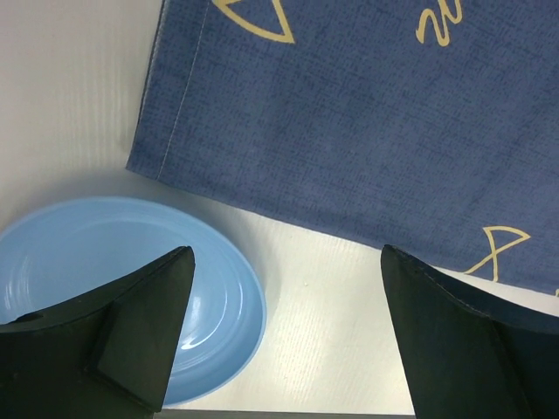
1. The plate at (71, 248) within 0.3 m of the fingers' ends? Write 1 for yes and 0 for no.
1
